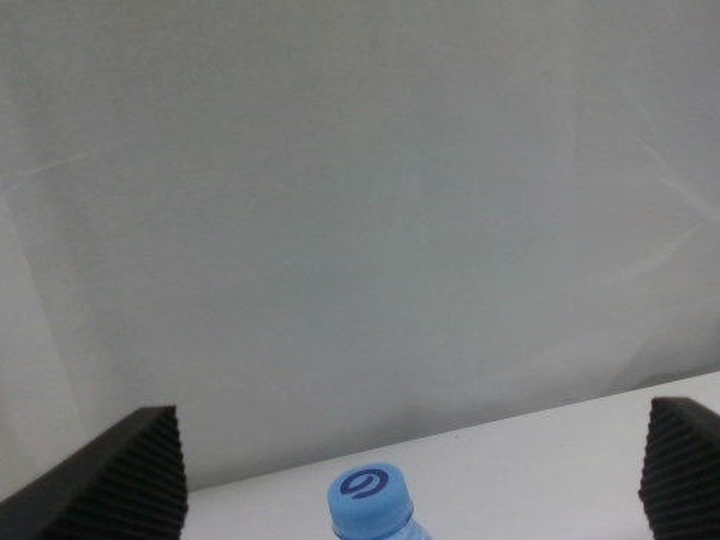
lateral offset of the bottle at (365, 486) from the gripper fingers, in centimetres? About 1.7 centimetres left.
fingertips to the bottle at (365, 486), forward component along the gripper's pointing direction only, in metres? Something like 0.126 metres.
